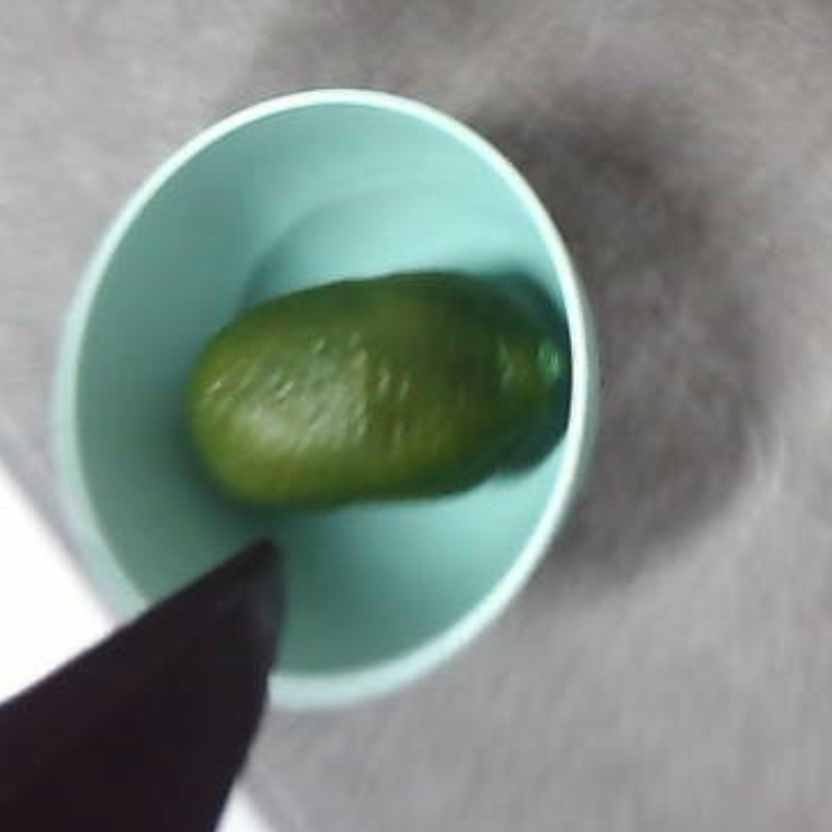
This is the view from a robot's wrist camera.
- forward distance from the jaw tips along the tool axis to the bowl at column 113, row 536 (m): 0.08
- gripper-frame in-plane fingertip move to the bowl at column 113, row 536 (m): 0.09 to the left / 0.05 down
